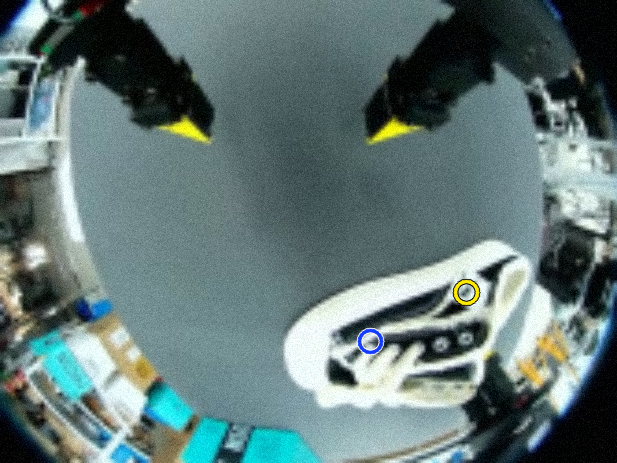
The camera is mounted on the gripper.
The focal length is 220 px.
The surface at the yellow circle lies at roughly thirteen centimetres from the camera.
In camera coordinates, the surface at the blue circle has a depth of fourteen centimetres.
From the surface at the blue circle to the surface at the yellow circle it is eight centimetres.
